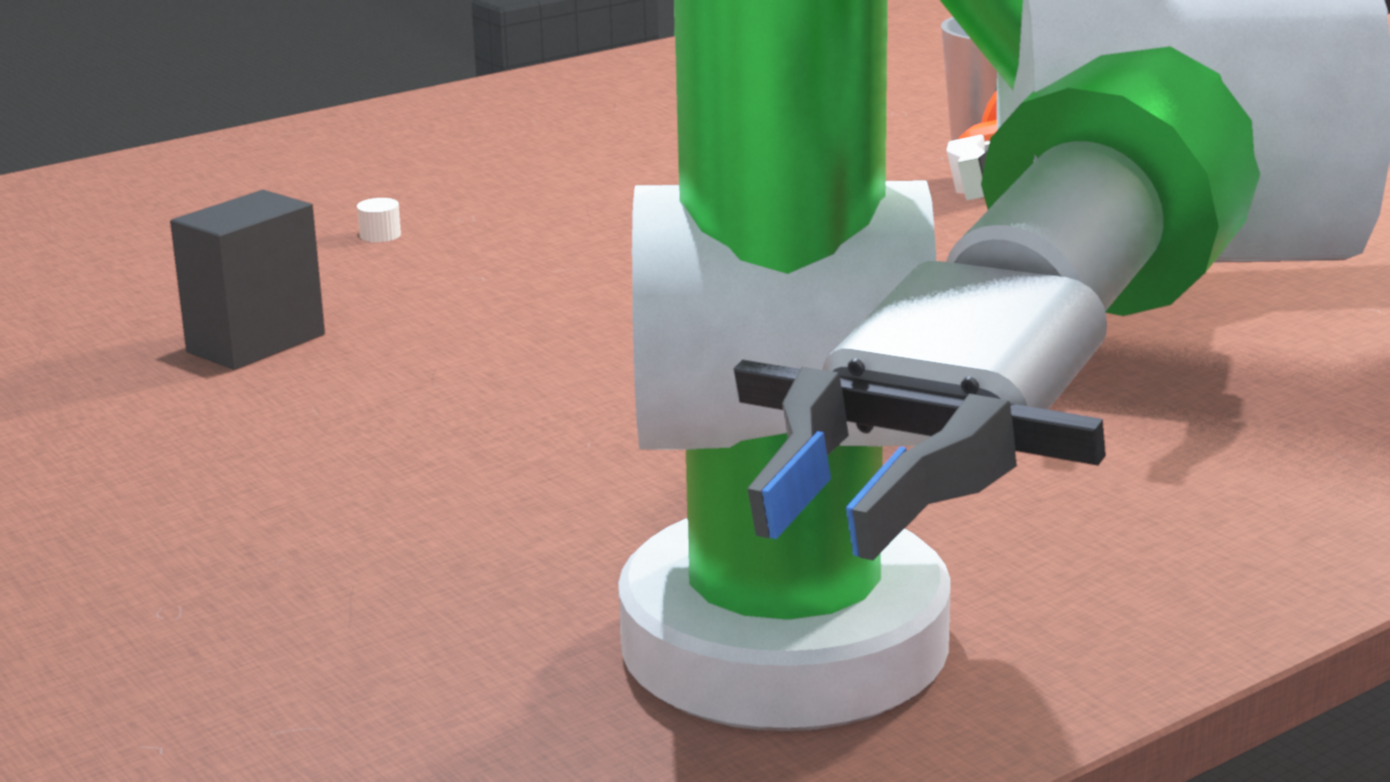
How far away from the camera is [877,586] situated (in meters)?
0.88

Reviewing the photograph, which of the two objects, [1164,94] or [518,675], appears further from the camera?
[518,675]

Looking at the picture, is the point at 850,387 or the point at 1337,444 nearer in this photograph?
the point at 850,387

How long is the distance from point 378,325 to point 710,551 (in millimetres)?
432

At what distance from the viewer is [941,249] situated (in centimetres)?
132.6

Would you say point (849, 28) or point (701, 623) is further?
point (701, 623)

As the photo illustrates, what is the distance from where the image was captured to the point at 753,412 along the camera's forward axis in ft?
2.65

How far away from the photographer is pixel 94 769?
0.83 meters

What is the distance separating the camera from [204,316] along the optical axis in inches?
46.50

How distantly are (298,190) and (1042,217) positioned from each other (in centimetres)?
90.3

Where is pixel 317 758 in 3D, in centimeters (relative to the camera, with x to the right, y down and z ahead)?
(-14.1, 13.8, 83.5)

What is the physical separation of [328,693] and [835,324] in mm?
255

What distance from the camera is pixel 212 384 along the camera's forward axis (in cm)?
116.3

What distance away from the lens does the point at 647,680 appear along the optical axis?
865mm

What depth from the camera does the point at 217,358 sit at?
1186 millimetres

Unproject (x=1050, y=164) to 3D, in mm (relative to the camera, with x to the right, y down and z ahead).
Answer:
(105, -67, 659)

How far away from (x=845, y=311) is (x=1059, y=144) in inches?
5.44
